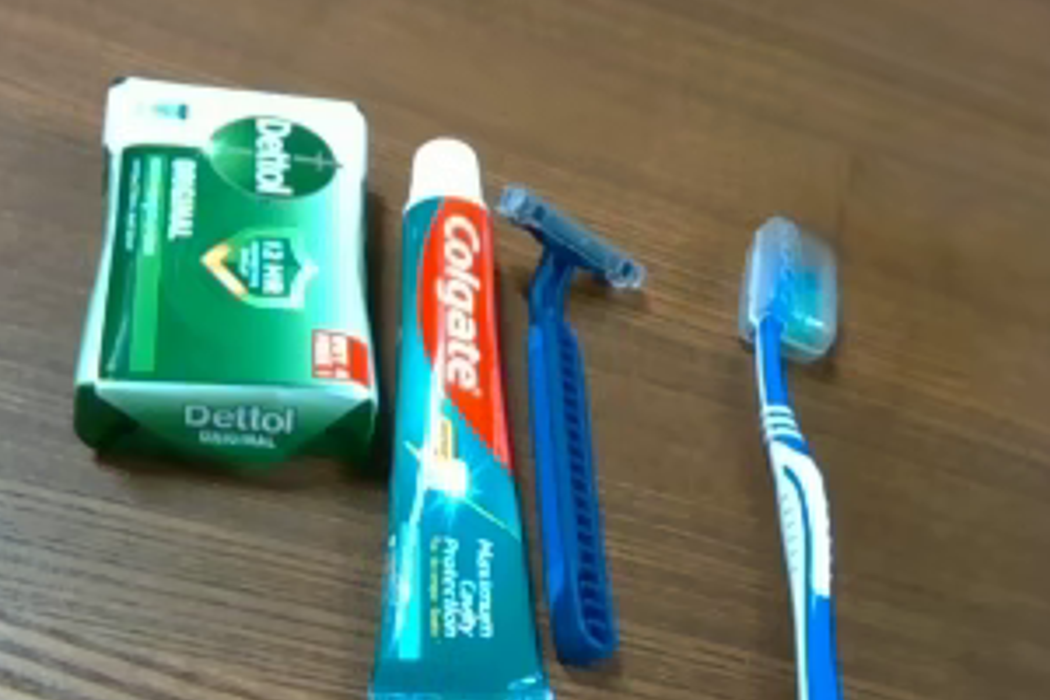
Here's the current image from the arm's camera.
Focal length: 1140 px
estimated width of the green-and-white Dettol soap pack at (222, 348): 5cm
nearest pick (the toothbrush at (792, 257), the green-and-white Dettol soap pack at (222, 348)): The green-and-white Dettol soap pack
